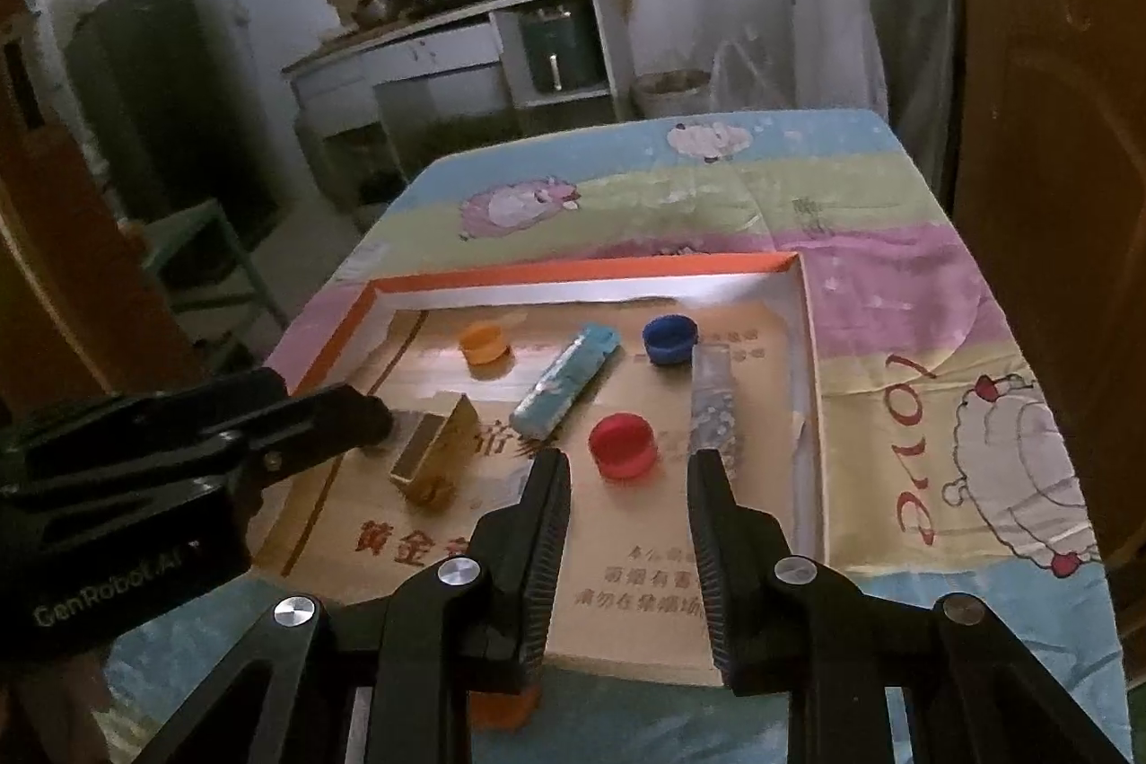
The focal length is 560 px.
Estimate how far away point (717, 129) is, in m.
0.552
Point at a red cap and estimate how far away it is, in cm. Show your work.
Location: (623, 445)
Edges: (614, 414), (632, 481)
Apparent span = sqrt((632 - 614)^2 + (481 - 414)^2) = 69 px
Physical span: about 3.3 cm
Depth = focal length * physical span / apparent span = 560 * 3.3 / 69 = 26.8 cm
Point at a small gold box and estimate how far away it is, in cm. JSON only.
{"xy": [437, 452], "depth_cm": 26.5}
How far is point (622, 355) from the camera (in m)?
0.314
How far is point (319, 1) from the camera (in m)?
1.869
